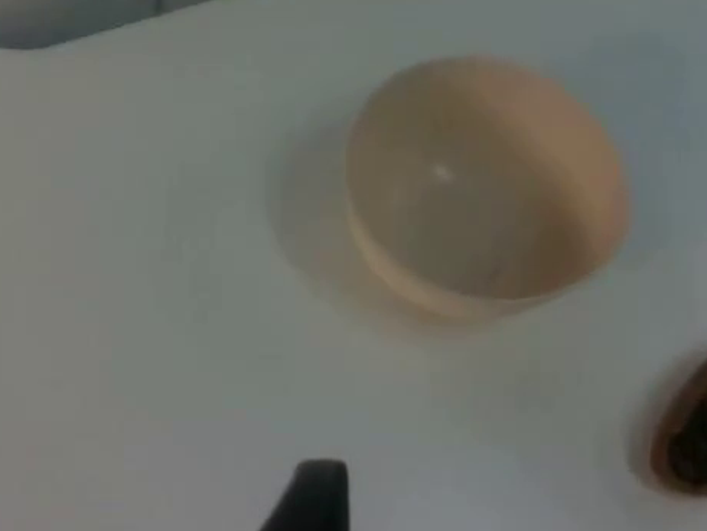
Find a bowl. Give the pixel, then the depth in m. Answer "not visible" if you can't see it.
column 485, row 187, 0.54 meters
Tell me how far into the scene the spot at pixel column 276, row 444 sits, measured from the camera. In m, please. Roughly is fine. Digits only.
0.45
